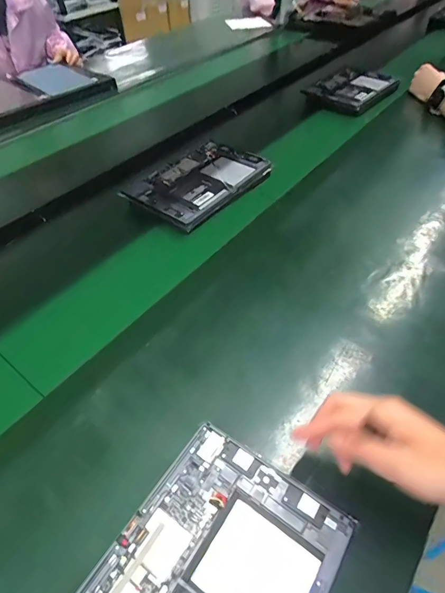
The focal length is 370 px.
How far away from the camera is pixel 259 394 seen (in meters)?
0.43

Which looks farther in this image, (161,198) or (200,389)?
(161,198)

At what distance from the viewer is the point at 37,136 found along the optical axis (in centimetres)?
125.2

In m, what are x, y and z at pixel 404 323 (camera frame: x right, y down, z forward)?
(0.243, 0.036, 0.495)

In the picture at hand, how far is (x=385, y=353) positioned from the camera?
46.5cm

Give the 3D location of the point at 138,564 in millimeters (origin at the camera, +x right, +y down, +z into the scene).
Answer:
(-71, 227, 313)

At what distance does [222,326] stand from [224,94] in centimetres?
112.2

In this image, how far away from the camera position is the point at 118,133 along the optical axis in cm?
142.0

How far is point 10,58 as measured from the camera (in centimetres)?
119.5

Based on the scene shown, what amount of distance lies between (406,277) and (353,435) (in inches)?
13.07

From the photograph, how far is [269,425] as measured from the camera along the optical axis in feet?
1.33

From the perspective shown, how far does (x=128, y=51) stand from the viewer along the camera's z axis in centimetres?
142.6

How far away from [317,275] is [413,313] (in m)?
0.14

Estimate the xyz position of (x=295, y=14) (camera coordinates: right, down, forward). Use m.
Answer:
(0.302, -1.166, 1.525)

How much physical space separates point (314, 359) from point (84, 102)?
43.06 inches

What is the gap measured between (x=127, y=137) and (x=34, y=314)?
1.03 m

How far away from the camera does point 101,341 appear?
67.1cm

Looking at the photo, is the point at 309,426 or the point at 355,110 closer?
the point at 309,426

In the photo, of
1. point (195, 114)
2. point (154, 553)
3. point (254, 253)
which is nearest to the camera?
point (154, 553)

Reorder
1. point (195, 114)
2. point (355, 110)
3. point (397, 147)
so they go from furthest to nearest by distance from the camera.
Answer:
point (195, 114), point (355, 110), point (397, 147)

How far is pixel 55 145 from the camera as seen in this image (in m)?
1.30

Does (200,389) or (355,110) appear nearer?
(200,389)

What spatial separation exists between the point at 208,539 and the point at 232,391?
5.81 inches
